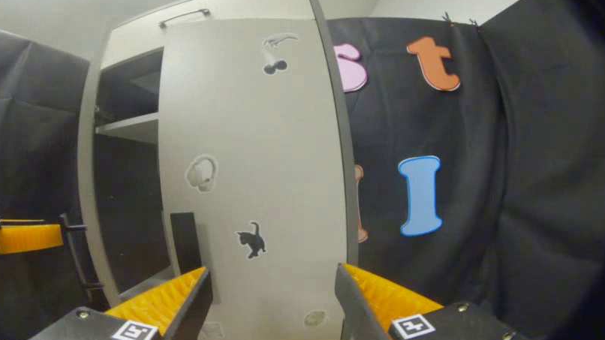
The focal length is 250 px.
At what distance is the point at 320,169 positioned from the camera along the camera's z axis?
1.173 feet

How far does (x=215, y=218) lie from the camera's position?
0.35 meters

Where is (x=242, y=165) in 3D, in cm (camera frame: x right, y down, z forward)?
(-9.1, -0.8, 35.9)

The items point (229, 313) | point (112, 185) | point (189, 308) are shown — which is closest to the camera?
point (189, 308)

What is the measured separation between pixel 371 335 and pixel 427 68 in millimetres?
994

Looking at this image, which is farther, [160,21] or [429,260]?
[429,260]

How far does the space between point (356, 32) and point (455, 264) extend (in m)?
1.12

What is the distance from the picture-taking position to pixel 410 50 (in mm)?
794

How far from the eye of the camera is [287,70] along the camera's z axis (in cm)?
36.3

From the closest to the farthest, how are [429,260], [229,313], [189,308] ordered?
[189,308]
[229,313]
[429,260]

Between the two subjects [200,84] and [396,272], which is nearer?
[200,84]

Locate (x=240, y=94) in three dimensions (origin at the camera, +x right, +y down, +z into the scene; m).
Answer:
(-0.097, -0.140, 0.362)

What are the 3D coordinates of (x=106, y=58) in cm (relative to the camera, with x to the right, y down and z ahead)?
(-44.6, -30.7, 36.6)

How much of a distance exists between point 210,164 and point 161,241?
457 mm

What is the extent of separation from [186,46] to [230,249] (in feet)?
1.42

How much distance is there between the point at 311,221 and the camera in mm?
356

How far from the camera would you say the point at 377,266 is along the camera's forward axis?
2.596 ft

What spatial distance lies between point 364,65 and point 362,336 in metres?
0.94

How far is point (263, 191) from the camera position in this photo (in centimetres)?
35.8

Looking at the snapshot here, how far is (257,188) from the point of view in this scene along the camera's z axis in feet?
1.18

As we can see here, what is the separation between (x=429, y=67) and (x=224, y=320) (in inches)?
43.06

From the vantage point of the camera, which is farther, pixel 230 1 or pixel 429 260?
pixel 429 260

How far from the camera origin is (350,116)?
0.83 m
